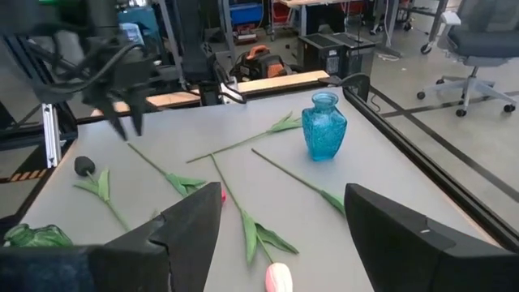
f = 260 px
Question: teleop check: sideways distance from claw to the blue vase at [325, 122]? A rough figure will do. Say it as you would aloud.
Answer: Right by ten centimetres.

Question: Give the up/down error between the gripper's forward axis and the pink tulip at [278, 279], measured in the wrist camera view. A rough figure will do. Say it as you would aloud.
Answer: Down by twenty centimetres.

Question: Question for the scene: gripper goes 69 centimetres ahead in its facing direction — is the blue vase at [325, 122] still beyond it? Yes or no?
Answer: No.

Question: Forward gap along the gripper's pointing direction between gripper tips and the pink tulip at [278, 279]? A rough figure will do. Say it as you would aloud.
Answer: Fourteen centimetres.

